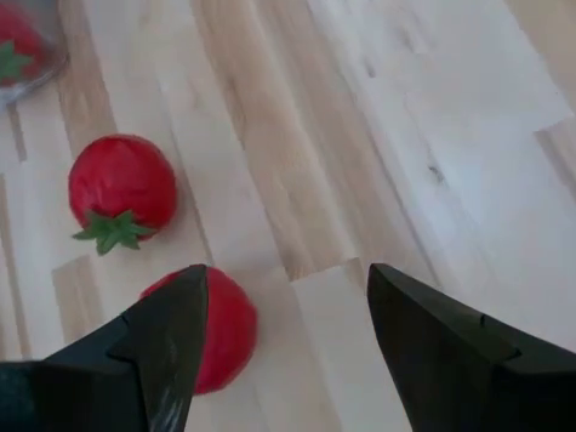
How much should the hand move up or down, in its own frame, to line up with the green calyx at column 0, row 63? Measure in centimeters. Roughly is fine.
Shift 6 cm up.
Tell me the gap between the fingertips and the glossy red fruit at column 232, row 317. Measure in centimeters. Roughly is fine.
10 cm in a straight line.
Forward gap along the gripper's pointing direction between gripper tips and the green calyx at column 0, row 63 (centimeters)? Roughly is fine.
Something like 22 cm.
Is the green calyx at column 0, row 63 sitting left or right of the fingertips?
Easy: left.
